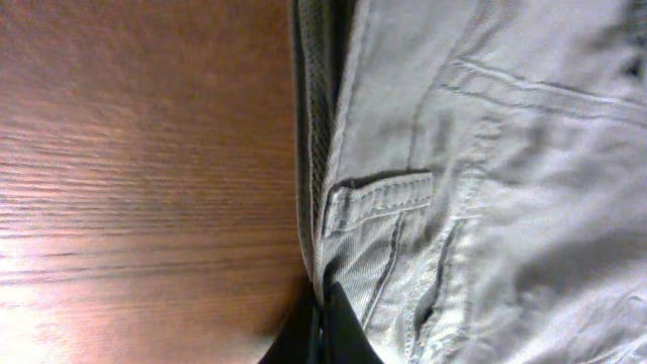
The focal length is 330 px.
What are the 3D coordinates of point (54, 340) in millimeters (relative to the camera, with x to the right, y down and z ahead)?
(-106, 62, 127)

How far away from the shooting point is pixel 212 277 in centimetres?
14.0

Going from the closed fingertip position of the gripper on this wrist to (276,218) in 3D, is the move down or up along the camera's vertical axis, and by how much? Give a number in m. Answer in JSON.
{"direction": "up", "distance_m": 0.018}

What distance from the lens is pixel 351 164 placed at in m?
0.14

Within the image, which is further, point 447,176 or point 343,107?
point 447,176

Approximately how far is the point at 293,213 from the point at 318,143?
3.3cm

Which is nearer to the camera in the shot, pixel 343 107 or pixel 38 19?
pixel 38 19

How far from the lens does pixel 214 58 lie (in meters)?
0.10

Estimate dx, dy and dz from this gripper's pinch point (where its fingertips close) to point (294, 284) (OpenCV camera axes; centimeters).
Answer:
(-1.3, 1.5, 6.2)

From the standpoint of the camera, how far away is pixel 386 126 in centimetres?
13.7

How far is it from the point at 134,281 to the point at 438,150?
140 mm

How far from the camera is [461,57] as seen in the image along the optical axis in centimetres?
13.5

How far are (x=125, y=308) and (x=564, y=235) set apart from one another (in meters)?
0.26

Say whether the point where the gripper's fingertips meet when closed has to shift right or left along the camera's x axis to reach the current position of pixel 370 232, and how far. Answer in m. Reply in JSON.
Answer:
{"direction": "right", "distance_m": 0.022}

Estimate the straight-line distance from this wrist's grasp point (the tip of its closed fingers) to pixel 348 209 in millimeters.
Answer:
52

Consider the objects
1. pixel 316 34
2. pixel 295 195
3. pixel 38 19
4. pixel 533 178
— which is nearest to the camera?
pixel 38 19

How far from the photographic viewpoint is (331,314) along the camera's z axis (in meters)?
0.07

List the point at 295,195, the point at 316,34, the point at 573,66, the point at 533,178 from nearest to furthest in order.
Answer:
the point at 316,34, the point at 295,195, the point at 573,66, the point at 533,178

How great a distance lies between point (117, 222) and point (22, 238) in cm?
2.8

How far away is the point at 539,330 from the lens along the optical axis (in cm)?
23.9

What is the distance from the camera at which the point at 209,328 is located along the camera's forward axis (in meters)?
0.15

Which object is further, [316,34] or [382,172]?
[382,172]

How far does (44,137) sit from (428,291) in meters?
0.18

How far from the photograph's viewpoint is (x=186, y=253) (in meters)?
0.13

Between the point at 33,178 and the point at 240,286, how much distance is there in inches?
3.33

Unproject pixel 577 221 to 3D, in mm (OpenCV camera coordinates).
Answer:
(167, 26, 214)

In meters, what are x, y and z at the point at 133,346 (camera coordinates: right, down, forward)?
(-0.083, 0.071, 0.141)
